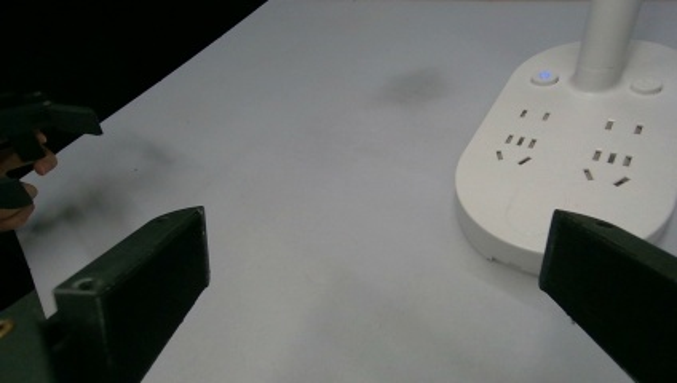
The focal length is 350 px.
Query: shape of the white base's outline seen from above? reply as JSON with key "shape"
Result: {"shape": "rounded oblong"}
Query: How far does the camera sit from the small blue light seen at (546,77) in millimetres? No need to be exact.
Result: 223 millimeters.
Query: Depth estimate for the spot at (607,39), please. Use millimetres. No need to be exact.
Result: 183 millimeters.
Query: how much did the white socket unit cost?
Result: can't tell from the photo
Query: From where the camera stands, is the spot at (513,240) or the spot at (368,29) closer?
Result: The spot at (513,240).
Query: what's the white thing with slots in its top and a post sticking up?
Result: a power strip base with outlets
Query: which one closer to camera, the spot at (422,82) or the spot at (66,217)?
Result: The spot at (422,82).
